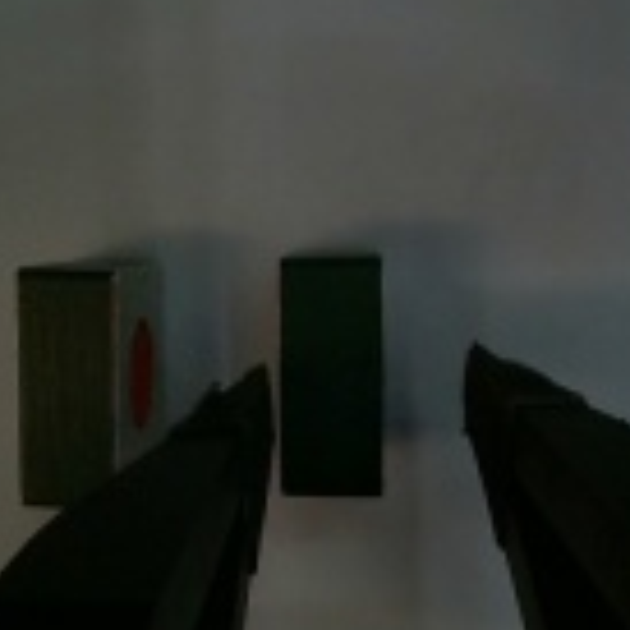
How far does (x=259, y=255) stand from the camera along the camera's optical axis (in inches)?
6.92

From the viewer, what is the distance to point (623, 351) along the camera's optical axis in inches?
6.86

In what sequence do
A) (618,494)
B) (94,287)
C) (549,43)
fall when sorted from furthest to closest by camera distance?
(549,43) > (94,287) > (618,494)

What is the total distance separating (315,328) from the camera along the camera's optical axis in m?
0.143

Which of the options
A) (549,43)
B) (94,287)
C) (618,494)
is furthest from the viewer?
(549,43)

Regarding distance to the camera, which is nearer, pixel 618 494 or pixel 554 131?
pixel 618 494

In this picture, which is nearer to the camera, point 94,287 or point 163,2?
point 94,287

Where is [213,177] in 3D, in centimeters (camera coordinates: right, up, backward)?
(-2.4, 2.5, -17.5)

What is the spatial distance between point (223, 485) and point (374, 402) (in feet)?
0.153

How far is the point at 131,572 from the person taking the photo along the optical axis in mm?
81

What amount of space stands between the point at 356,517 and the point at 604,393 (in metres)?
0.066

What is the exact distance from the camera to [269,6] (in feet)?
0.565

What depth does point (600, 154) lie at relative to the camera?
171 millimetres

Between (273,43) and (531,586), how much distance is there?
0.359 feet

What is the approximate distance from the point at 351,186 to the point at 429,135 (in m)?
0.021

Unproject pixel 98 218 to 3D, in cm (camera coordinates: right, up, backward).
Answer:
(-5.3, 1.8, -17.7)

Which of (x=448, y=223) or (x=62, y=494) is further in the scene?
(x=448, y=223)

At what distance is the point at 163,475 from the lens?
101mm

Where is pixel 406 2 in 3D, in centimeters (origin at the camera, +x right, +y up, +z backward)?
(2.2, 5.6, -17.1)

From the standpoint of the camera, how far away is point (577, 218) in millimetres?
172

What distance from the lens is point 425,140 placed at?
0.172 metres

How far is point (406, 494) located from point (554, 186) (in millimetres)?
67
